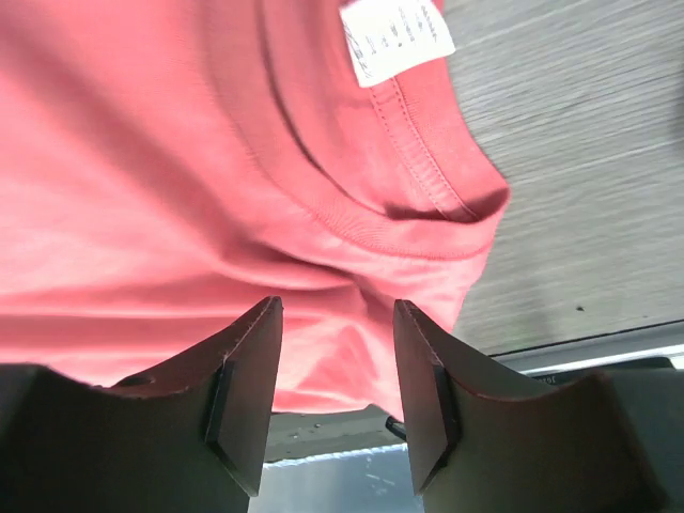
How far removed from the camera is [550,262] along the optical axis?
230 mm

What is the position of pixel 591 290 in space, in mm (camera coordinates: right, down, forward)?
(148, 20, 249)

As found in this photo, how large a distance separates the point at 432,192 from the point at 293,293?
0.299ft

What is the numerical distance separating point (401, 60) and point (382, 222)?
7.2cm

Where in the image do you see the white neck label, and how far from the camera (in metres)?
(395, 36), 0.138 metres

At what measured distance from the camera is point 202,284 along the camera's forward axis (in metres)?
0.227

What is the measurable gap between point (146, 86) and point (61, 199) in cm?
7.5

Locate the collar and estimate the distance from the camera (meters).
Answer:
(417,192), 0.186 meters

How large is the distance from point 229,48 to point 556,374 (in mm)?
319

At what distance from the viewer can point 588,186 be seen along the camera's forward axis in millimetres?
192

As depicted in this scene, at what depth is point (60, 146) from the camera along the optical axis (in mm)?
165

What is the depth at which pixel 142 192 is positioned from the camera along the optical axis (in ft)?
0.598

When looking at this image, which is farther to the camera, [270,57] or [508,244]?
[508,244]

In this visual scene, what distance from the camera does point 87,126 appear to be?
6.37 inches

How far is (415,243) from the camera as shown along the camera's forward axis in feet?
0.656

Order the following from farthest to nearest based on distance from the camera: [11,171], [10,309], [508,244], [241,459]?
[10,309], [508,244], [11,171], [241,459]

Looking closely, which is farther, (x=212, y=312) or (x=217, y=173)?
(x=212, y=312)

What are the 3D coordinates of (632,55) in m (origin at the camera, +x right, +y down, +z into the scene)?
(0.103, -0.072, 0.149)

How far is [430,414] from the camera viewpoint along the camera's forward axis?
8.8 cm
